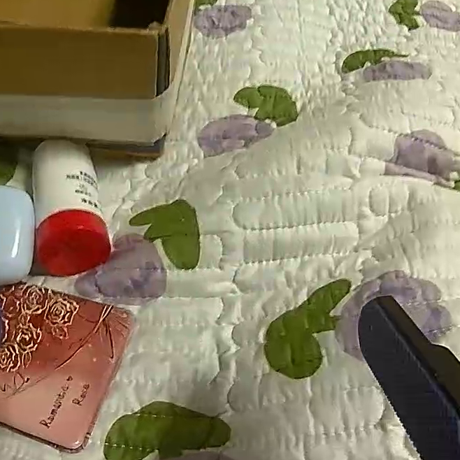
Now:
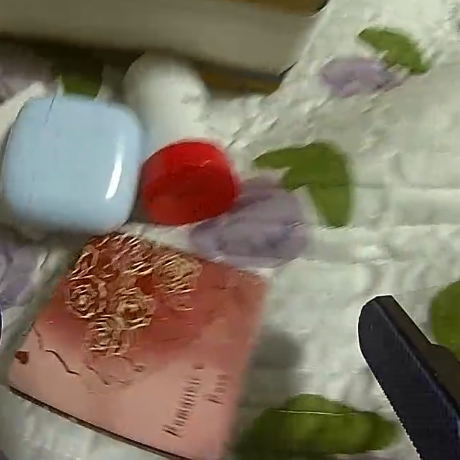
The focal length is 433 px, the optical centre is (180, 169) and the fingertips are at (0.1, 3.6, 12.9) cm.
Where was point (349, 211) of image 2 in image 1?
[199, 255]
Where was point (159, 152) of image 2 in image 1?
[46, 221]
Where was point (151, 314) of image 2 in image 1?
[38, 342]
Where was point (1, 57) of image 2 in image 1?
out of view
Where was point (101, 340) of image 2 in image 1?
[3, 361]
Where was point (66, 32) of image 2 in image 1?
out of view
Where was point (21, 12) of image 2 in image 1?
out of view
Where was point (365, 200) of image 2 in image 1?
[212, 245]
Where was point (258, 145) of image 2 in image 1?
[139, 205]
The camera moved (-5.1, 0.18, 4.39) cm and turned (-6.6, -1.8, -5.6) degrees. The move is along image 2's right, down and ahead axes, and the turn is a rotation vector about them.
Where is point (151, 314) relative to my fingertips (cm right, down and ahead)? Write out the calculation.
Same point in image 1: (38, 342)
Lens distortion: too large to triangulate
Estimated depth ≈ 13.0 cm
Right of the camera = (x - centre x) · depth / focal length = (151 - 180) · 13.0 / 433 = -0.9 cm
Down from the camera = (y - centre y) · depth / focal length = (314 - 169) · 13.0 / 433 = 4.4 cm
Offset = (right, down, depth) - fingertips = (-0.9, 4.4, 13.0) - (0.1, 3.6, 12.9) = (-1.0, 0.8, 0.1) cm
Is that point where the fingertips would close? yes
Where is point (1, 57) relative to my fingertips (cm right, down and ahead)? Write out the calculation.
Same point in image 1: out of view, so can't triangulate
Estimated depth ≈ 20.2 cm
Right of the camera ≈ -9.1 cm
Down from the camera ≈ -5.7 cm
Offset = (right, down, depth) - fingertips = (-9.1, -5.7, 20.2) - (0.1, 3.6, 12.9) = (-9.2, -9.3, 7.3) cm
Is that point where the fingertips would close? no
